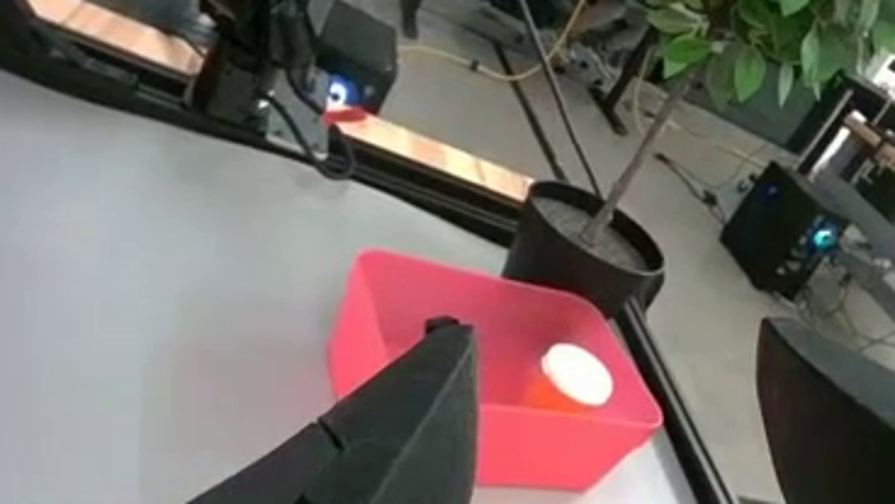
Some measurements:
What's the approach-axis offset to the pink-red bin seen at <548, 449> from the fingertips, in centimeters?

27.3 cm

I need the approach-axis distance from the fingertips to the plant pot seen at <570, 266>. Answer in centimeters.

40.9 cm

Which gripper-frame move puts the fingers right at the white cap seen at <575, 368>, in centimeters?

left 0.5 cm, down 19.1 cm and forward 31.6 cm

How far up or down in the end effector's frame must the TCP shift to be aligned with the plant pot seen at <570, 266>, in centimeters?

down 16.5 cm

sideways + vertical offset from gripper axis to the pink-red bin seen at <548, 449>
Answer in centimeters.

left 2.0 cm and down 21.7 cm

